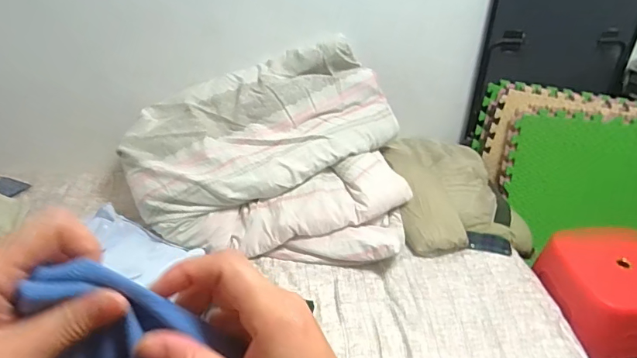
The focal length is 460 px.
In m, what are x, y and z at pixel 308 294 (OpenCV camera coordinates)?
(-0.025, 0.299, 1.177)

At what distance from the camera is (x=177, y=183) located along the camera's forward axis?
125.7cm

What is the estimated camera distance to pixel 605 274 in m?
1.184

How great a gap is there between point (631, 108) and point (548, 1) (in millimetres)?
433

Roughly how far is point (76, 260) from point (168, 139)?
1161 millimetres

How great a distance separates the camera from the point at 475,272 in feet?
4.016

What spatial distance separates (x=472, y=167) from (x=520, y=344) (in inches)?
23.48

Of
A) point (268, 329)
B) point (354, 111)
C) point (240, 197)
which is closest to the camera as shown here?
point (268, 329)

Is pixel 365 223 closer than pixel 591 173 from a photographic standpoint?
Yes

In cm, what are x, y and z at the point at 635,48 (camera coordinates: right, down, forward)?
(109.2, -44.9, 156.9)

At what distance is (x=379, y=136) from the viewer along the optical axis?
1395 millimetres

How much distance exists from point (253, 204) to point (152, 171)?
0.296 m

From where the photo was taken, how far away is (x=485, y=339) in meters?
1.083

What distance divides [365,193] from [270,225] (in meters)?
0.280

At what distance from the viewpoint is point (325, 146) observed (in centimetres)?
130.7

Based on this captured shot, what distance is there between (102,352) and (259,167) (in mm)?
1041

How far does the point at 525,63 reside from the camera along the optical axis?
151.5 centimetres

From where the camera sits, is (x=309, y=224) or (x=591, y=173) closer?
(x=309, y=224)

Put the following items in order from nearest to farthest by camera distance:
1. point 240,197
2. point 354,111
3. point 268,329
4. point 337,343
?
point 268,329 < point 337,343 < point 240,197 < point 354,111

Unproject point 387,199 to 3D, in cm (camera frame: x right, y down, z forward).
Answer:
(19.2, 5.7, 127.6)

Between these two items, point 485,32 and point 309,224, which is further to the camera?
point 485,32

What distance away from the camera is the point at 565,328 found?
1105 millimetres

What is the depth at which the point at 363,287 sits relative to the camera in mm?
1197
